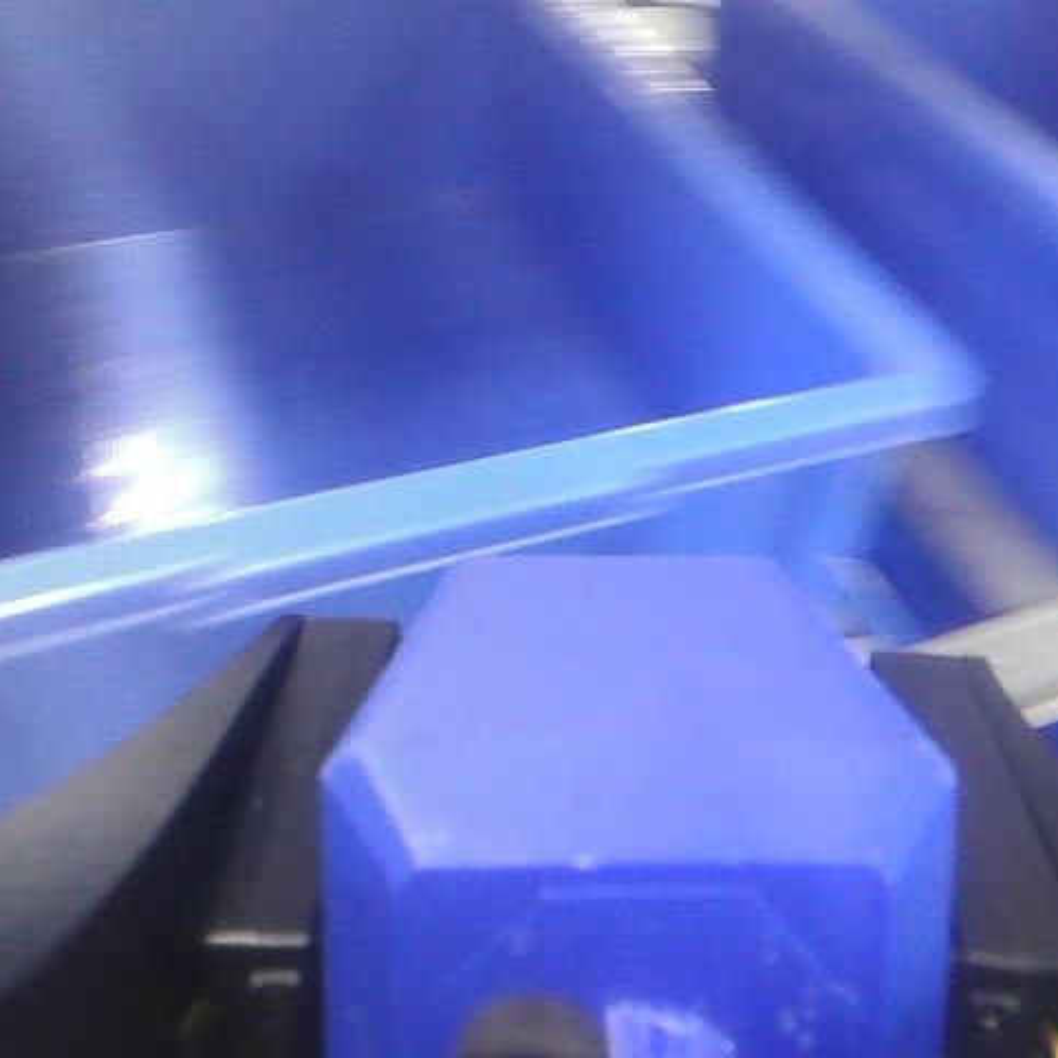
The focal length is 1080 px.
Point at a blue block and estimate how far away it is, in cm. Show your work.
Pixel: (624, 792)
Opposite edges: (325, 807), (951, 807)
Size in pixels = 951 - 325 = 626 px
True size: about 4.3 cm
Depth = focal length * true size / size in pixels = 1080 * 4.3 / 626 = 7.4 cm
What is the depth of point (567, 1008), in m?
0.070
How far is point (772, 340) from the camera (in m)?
0.426
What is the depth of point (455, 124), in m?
0.681
